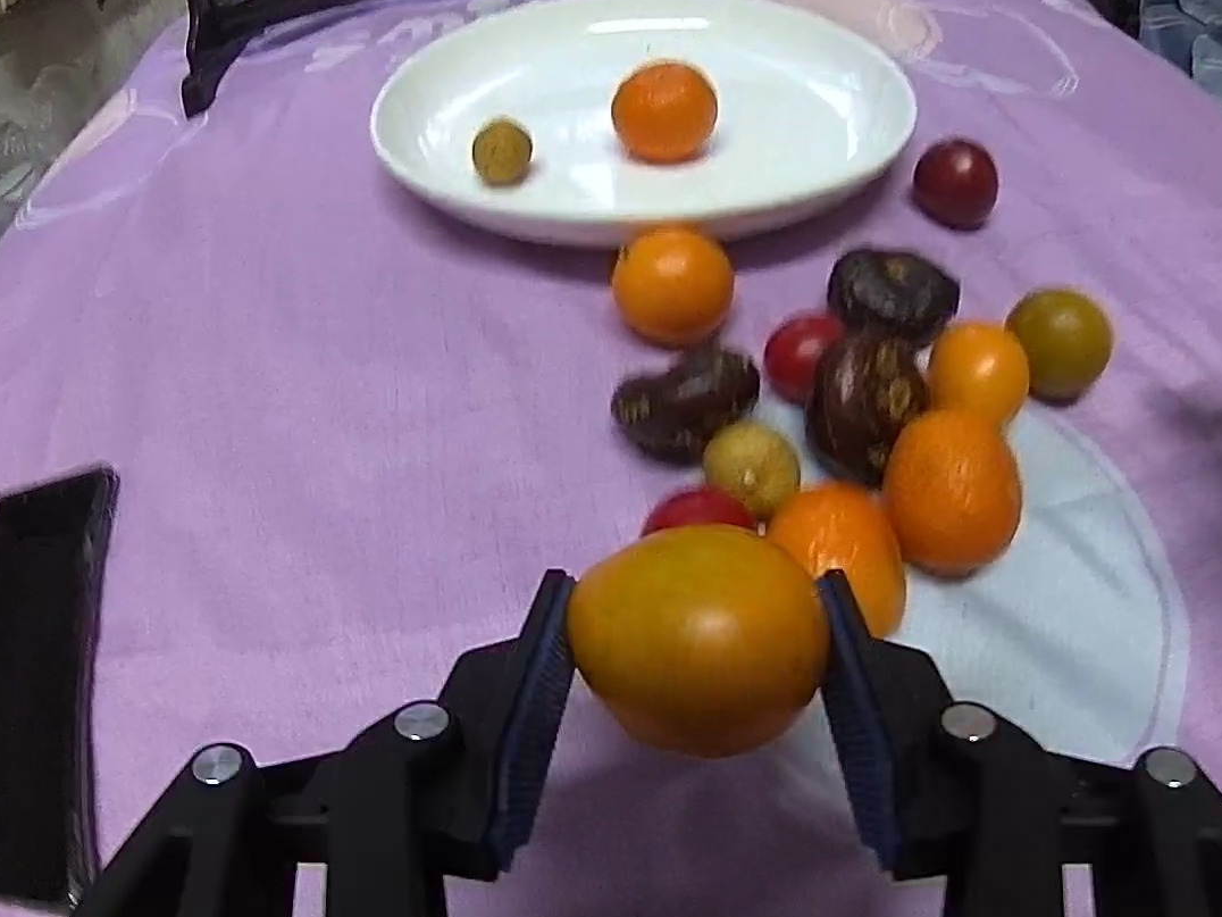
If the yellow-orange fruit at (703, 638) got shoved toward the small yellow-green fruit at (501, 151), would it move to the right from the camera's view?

No

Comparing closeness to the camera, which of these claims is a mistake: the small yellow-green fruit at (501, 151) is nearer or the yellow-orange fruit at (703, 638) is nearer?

The small yellow-green fruit is nearer

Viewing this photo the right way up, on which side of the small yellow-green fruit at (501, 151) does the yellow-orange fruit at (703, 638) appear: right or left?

Right

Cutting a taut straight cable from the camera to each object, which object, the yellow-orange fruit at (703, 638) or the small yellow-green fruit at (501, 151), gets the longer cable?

The small yellow-green fruit

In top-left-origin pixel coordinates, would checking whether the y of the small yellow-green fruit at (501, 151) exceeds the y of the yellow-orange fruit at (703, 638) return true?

No

